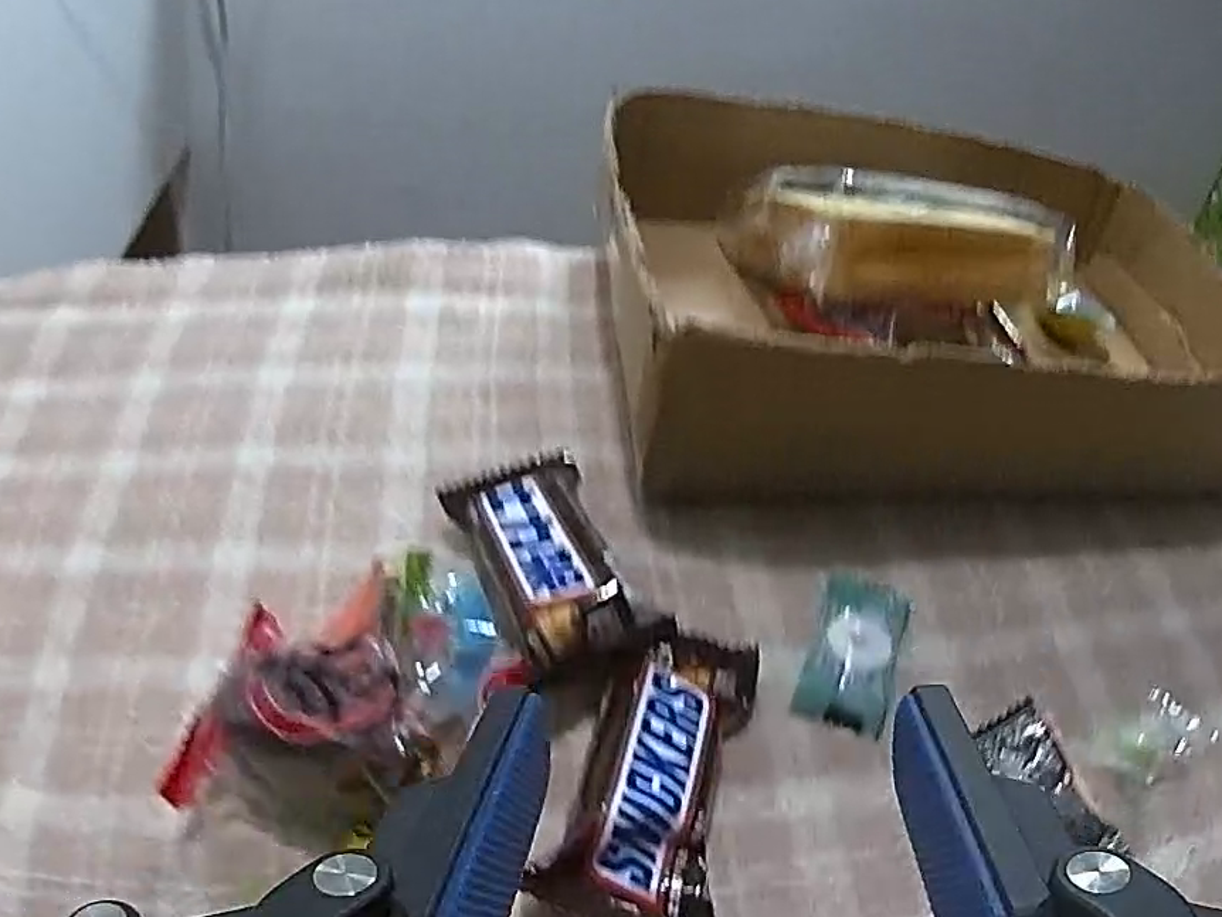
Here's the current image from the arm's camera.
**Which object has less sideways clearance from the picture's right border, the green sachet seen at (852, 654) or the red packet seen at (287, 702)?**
the green sachet

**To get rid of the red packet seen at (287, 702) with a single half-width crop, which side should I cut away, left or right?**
left

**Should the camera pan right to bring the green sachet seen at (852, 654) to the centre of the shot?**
yes

